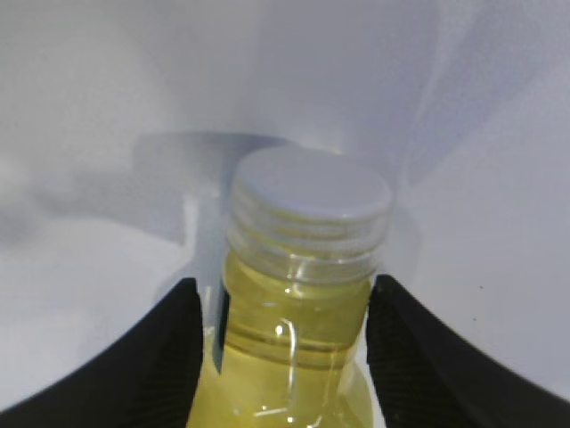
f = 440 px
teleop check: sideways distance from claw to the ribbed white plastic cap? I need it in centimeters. Right 0.9 cm.
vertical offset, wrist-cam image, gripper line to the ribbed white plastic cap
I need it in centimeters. Up 1.2 cm.
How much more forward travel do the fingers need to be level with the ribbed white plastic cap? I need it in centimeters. 2.6 cm.
